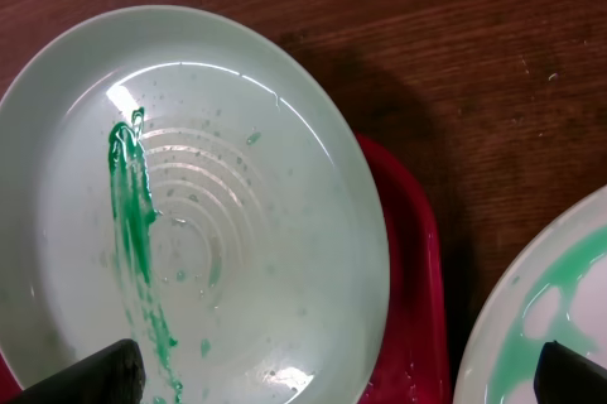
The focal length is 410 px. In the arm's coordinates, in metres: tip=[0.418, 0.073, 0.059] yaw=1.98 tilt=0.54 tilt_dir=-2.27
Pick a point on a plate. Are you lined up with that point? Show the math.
Plate: pixel (179, 225)
Where the gripper would land: (370, 325)
Gap right in the picture: about -0.081 m
Gap up in the picture: about 0.031 m
Picture right, in the arm's axes = (cos(yaw), sin(yaw)) = (cos(1.98), sin(1.98)) = (-0.398, 0.917)
Picture up, in the arm's axes = (-sin(yaw), cos(yaw)) = (-0.917, -0.398)
Move = gap right * picture right + gap up * picture up = -0.081 * (-0.398, 0.917) + 0.031 * (-0.917, -0.398) = (0.004, -0.087) m
Goal = tip + move = (0.418, 0.073) + (0.004, -0.087) = (0.422, -0.014) m
Length of the move = sqrt(0.004^2 + (-0.087)^2) = 0.087 m
Lined up (within 0.02 m)? 0.087 >= 0.02, so no
